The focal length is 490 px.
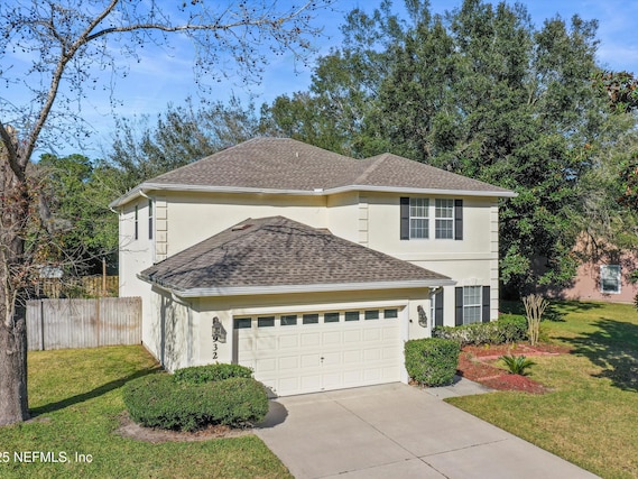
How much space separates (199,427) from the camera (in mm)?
8734

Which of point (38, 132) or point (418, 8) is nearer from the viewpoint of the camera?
point (38, 132)

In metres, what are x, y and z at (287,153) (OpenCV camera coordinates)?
(-1.18, -3.27, 18.55)

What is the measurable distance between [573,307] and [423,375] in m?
19.0

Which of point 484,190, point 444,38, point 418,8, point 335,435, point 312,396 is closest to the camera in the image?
point 335,435

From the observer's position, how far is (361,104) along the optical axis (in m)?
32.5

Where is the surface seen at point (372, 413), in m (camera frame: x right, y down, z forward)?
(1.09, 3.50, 9.83)

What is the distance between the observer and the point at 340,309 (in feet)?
36.9

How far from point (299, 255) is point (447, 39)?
64.3 feet

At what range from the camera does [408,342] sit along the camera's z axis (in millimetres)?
11784

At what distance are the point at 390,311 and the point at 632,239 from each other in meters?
20.9

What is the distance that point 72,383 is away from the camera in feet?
39.0

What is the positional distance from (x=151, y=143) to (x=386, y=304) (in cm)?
2743

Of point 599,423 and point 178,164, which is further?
point 178,164

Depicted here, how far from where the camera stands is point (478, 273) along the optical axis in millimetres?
16533

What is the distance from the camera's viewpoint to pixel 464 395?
11.1 m

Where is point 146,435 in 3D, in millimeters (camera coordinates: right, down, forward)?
(-2969, 3377, 8483)

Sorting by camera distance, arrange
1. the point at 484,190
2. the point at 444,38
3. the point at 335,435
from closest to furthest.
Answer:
the point at 335,435, the point at 484,190, the point at 444,38

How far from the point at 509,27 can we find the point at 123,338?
2218 cm

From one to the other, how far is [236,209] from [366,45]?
75.7 feet

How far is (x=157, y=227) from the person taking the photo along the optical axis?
14.0m

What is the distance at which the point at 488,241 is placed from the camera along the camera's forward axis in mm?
16714

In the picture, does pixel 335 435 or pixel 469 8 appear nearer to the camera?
pixel 335 435
